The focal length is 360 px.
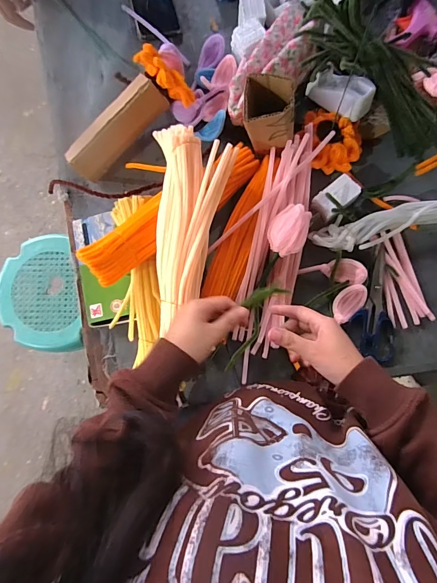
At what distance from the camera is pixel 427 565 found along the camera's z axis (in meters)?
0.207

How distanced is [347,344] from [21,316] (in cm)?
84.8

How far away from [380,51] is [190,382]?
566 millimetres

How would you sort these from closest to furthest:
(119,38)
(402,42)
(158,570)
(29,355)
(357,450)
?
(158,570), (357,450), (402,42), (119,38), (29,355)

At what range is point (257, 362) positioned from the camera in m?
0.534

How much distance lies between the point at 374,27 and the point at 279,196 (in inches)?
14.36

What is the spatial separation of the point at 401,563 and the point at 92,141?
59.2cm

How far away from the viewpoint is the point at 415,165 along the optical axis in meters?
0.553

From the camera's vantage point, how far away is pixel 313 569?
0.206m

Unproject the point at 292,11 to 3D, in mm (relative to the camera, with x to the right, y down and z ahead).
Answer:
(116, -438, 529)

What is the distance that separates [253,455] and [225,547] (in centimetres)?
10.0

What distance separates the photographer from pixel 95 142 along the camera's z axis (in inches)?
21.46

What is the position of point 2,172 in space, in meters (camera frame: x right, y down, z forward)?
(-0.880, -0.487, 1.423)

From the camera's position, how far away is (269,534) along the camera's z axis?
0.223m

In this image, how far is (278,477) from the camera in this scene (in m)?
0.290

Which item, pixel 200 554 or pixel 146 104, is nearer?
pixel 200 554

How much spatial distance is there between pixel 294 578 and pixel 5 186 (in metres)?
1.622

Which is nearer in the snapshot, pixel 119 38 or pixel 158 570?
pixel 158 570

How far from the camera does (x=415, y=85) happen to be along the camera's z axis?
515 mm

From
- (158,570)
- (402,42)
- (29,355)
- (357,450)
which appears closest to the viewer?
(158,570)

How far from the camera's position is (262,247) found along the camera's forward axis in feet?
1.734

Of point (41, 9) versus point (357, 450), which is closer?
point (357, 450)

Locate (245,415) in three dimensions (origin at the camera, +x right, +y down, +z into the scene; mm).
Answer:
(28, 125, 369)
